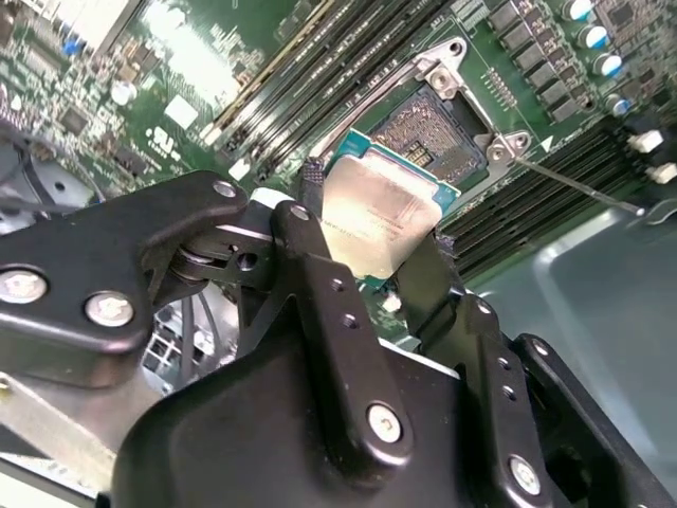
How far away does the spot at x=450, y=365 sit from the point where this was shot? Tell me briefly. Somewhere near 10.3 cm.
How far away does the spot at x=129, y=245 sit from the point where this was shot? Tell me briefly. Somewhere near 7.5 cm.
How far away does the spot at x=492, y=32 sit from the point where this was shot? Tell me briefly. Somewhere near 17.9 cm.
